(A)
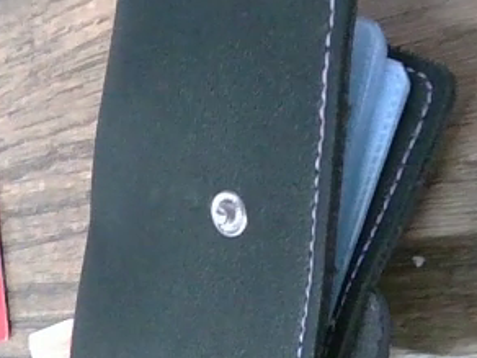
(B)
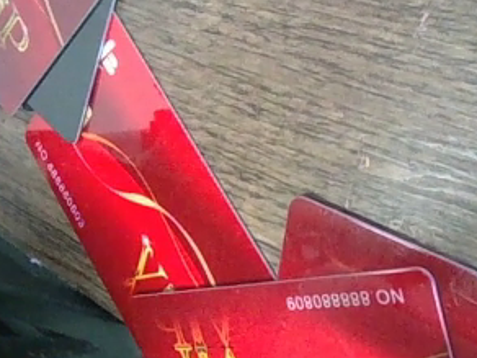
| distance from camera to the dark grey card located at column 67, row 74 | 16.4cm |
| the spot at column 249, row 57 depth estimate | 12.4cm |
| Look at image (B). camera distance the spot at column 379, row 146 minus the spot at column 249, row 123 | -2.0cm |
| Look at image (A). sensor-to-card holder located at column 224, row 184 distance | 12.2cm |
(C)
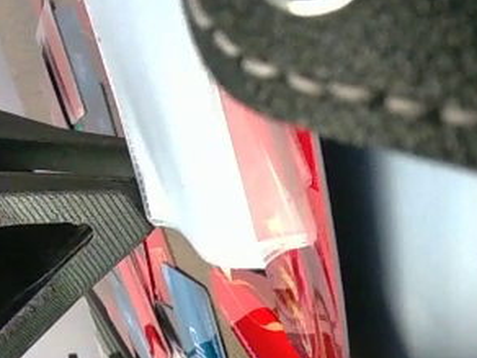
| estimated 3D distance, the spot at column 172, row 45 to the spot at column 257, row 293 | 6.3cm |
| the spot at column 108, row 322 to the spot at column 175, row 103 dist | 47.1cm |
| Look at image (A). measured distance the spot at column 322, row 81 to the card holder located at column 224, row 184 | 2.9cm |
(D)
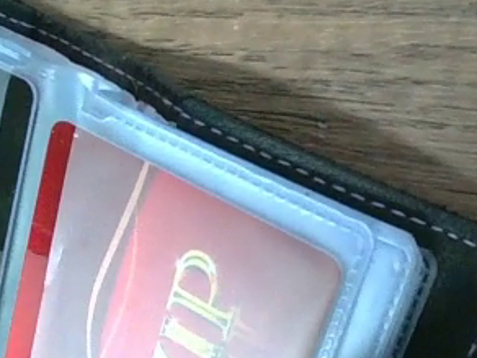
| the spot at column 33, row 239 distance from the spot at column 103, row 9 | 4.3cm |
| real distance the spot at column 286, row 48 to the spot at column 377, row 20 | 1.6cm |
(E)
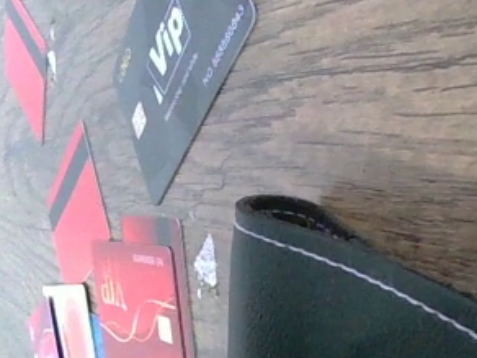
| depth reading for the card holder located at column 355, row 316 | 9.3cm |
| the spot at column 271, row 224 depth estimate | 10.9cm |
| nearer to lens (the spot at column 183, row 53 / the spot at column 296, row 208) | The spot at column 296, row 208 |
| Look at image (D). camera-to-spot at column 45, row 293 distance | 11.5cm |
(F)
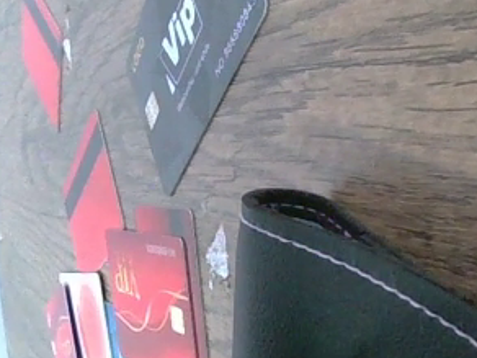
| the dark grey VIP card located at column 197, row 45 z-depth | 17.6cm |
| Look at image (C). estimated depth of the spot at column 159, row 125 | 13.7cm |
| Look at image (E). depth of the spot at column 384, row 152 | 11.0cm |
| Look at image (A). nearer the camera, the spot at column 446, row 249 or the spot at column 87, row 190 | The spot at column 446, row 249 |
